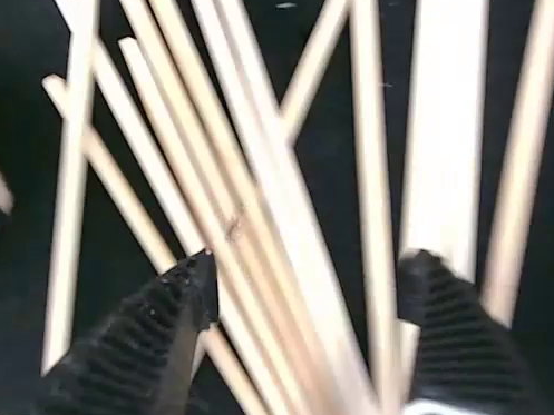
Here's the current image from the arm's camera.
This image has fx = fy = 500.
Depth-wise, of point (109,345) and the loose chopsticks @ (241,196), the nearer is point (109,345).
Depth-wise, of point (545,282) and point (496,399), the nearer is point (496,399).
Depth-wise, of point (255,205) and point (152,320), the nearer is point (152,320).
A straight line from the loose chopsticks @ (241,196) to point (152,320) would be 0.058 m long.
The distance from point (545,282) to point (109,345) is 0.134 m.
The distance from the camera to point (400,391) is 0.162 m.
Point (359,235) sits 0.158 m from the camera.
